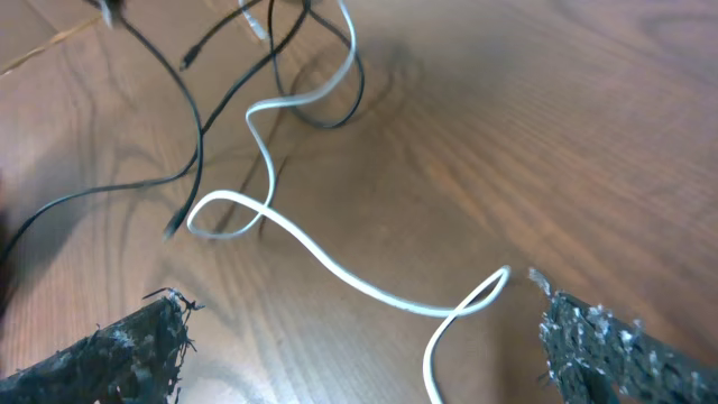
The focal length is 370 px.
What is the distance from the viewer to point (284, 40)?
1.537 ft

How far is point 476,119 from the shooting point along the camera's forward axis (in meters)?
0.31

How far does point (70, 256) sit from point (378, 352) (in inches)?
12.89

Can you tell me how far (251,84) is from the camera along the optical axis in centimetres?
43.5

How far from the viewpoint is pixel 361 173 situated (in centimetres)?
31.1

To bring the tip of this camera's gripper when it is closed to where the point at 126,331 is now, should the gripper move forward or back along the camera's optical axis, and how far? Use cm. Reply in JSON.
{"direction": "back", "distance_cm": 1.7}

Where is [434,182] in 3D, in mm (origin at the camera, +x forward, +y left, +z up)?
(285, -62, 14)

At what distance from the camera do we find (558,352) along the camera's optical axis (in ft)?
0.28

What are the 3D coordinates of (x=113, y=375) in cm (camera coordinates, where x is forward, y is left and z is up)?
(7.4, 4.9, -3.6)

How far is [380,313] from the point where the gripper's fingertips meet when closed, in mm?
151

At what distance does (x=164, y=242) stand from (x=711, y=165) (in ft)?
1.38

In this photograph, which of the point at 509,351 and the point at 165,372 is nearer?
the point at 165,372

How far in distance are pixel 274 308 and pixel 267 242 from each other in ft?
0.19

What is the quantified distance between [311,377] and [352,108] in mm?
243

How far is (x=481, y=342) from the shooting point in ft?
0.70

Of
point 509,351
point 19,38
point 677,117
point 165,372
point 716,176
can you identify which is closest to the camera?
point 165,372

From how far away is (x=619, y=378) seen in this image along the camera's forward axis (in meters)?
0.06

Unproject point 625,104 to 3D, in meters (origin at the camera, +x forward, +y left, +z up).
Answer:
(0.276, -0.206, 0.073)

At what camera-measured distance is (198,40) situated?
1.793 feet

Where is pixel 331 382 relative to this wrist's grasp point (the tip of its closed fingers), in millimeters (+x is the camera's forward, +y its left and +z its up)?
(129, 15, -78)

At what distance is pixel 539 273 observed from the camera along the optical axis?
22.6cm

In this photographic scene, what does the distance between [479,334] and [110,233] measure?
0.35 m

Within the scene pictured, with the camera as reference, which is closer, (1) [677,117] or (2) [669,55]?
(1) [677,117]

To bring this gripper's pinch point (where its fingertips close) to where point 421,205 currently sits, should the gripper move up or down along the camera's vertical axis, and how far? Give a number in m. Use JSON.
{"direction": "up", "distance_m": 0.031}

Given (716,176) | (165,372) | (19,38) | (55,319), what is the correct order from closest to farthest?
(165,372) < (716,176) < (55,319) < (19,38)

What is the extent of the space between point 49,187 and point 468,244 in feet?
1.60

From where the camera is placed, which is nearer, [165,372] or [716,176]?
[165,372]
